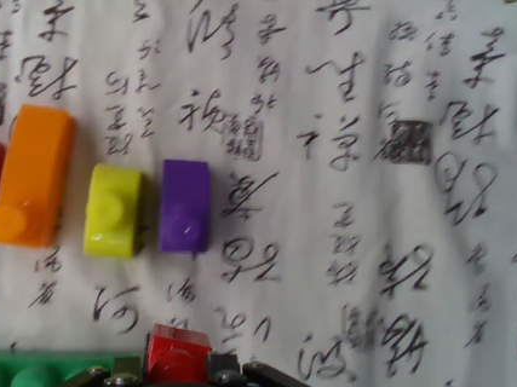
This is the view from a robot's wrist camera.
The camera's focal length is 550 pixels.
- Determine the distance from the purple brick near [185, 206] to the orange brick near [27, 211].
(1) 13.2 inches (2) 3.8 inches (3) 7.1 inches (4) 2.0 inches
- 2
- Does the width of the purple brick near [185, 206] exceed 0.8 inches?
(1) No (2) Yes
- 2
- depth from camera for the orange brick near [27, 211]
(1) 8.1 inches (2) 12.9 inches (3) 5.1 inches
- 2
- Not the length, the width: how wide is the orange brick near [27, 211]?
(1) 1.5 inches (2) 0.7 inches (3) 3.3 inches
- 1
